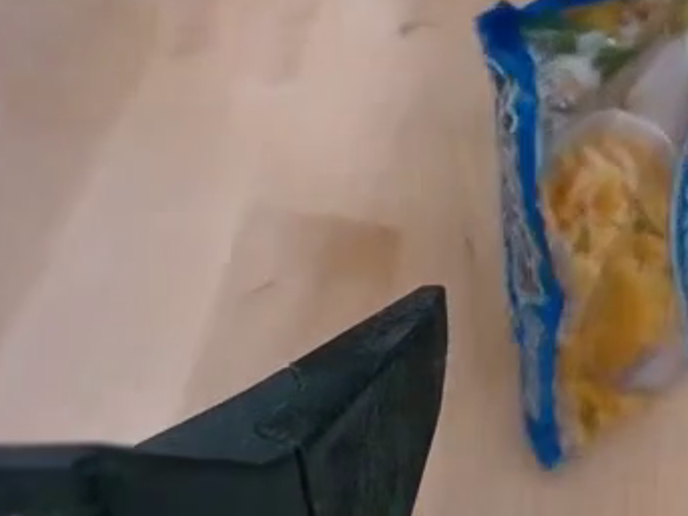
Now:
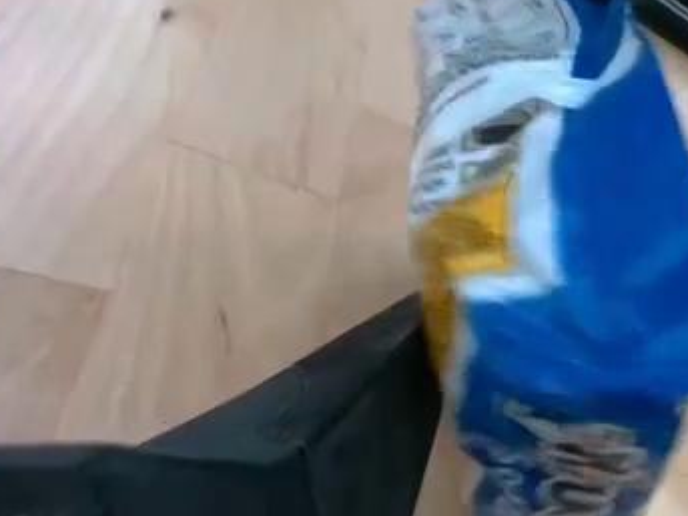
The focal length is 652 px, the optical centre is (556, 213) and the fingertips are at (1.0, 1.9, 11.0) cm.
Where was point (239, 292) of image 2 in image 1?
[476, 224]
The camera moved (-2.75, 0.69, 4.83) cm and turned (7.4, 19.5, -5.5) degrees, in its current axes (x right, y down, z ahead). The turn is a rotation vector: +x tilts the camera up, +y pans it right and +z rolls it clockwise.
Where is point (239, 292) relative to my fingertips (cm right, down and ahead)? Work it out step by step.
Match in image 1: (476, 224)
Lens distortion: small, but there's too little parallax to triangulate reliably
Depth by eye ≈ 15.8 cm
Right of the camera = (x − centre x) × depth / focal length = (239 − 556) × 15.8 / 652 = -7.7 cm
Down from the camera = (y − centre y) × depth / focal length = (292 − 213) × 15.8 / 652 = 1.9 cm
From the fingertips = (right, down, depth) − fingertips = (-7.7, 1.9, 15.8) − (1.0, 1.9, 11.0) = (-8.7, 0.0, 4.8) cm
Between the fingers? no
